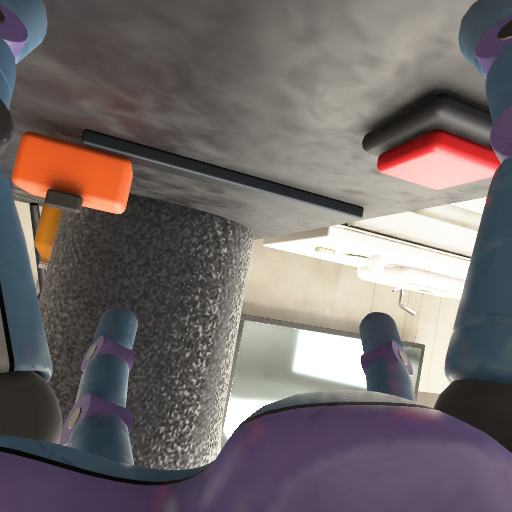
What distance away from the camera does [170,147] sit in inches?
14.27

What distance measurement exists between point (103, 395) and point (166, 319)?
0.52 meters

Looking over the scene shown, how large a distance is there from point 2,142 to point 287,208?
475mm

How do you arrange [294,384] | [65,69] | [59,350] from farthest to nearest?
1. [294,384]
2. [59,350]
3. [65,69]

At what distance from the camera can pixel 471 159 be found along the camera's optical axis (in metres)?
0.20

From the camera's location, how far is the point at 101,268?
25.98 inches

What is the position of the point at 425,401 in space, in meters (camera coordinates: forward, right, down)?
(2.702, 1.258, 1.080)

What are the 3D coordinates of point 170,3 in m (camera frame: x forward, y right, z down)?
(0.163, -0.038, -0.113)

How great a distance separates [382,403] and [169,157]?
37.2cm

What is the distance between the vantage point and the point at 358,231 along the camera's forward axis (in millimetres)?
1369

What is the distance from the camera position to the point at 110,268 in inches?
25.90

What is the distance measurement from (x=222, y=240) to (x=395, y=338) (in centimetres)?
55.9

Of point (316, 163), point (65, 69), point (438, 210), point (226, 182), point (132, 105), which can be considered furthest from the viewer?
point (438, 210)

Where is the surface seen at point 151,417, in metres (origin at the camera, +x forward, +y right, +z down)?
(0.658, -0.189, 0.292)

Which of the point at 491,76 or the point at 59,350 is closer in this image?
the point at 491,76

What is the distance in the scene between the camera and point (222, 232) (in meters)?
0.73

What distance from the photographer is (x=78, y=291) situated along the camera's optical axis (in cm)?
66.3

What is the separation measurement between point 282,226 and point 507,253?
64.5 cm

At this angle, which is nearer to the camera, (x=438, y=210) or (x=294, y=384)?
(x=438, y=210)

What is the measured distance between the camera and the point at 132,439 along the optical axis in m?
0.65

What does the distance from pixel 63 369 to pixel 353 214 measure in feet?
1.86

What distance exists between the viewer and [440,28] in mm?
147

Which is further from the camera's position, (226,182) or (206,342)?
(206,342)
